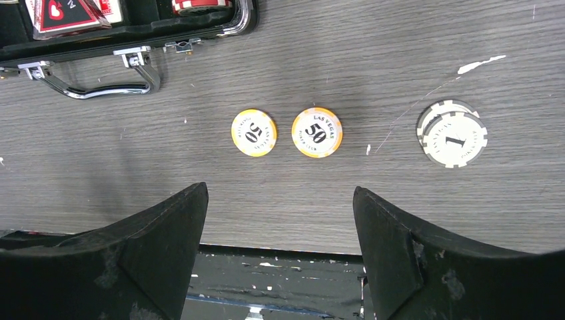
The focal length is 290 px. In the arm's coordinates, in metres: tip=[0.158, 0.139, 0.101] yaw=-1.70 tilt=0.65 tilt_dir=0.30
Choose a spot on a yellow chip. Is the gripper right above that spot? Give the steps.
Yellow chip: at (316, 126)
Where the gripper would land: (313, 150)
Error right in the image ~ 0.002 m
Error up in the image ~ 0.019 m
Image right, in the arm's axes = (cos(yaw), sin(yaw)) = (cos(-1.70), sin(-1.70)) = (-0.129, -0.992)
Image up, in the arm's axes = (-sin(yaw), cos(yaw)) = (0.992, -0.129)
Move = error right * image right + error up * image up = 0.002 * (-0.129, -0.992) + 0.019 * (0.992, -0.129) = (0.019, -0.004) m
Goal = tip + move = (0.158, 0.139) + (0.019, -0.004) = (0.177, 0.135) m
Distance to move = sqrt(0.019**2 + (-0.004)**2) = 0.019 m
Lined up (within 0.02 m)? 0.019 < 0.02, so yes
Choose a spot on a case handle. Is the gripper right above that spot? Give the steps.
Case handle: at (134, 56)
Where the gripper would land: (313, 150)
Error right in the image ~ -0.132 m
Error up in the image ~ 0.072 m
Image right, in the arm's axes = (cos(yaw), sin(yaw)) = (cos(-1.70), sin(-1.70)) = (-0.129, -0.992)
Image up, in the arm's axes = (-sin(yaw), cos(yaw)) = (0.992, -0.129)
Move = error right * image right + error up * image up = -0.132 * (-0.129, -0.992) + 0.072 * (0.992, -0.129) = (0.088, 0.122) m
Goal = tip + move = (0.158, 0.139) + (0.088, 0.122) = (0.246, 0.261) m
Distance to move = sqrt(0.088**2 + 0.122**2) = 0.150 m
Lined up (within 0.02 m)? 0.150 >= 0.02, so no
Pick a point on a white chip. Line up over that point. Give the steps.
White chip: at (454, 145)
Where the gripper would land: (313, 150)
Error right in the image ~ 0.098 m
Error up in the image ~ 0.013 m
Image right, in the arm's axes = (cos(yaw), sin(yaw)) = (cos(-1.70), sin(-1.70)) = (-0.129, -0.992)
Image up, in the arm's axes = (-sin(yaw), cos(yaw)) = (0.992, -0.129)
Move = error right * image right + error up * image up = 0.098 * (-0.129, -0.992) + 0.013 * (0.992, -0.129) = (0.000, -0.099) m
Goal = tip + move = (0.158, 0.139) + (0.000, -0.099) = (0.158, 0.040) m
Distance to move = sqrt(0.000**2 + (-0.099)**2) = 0.099 m
Lined up to begin with (within 0.02 m)? 0.099 >= 0.02, so no
